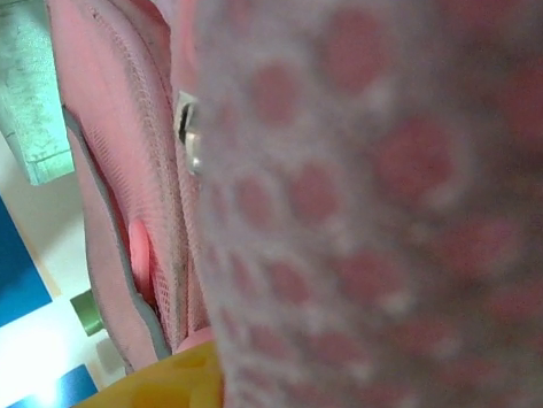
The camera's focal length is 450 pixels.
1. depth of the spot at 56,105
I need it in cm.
~43.3 centimetres
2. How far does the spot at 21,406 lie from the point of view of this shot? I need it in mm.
~681 millimetres
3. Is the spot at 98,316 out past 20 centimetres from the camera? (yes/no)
yes
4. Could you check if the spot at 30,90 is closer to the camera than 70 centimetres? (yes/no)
yes
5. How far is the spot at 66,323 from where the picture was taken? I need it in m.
~0.702 metres
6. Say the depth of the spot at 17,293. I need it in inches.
~25.7 inches
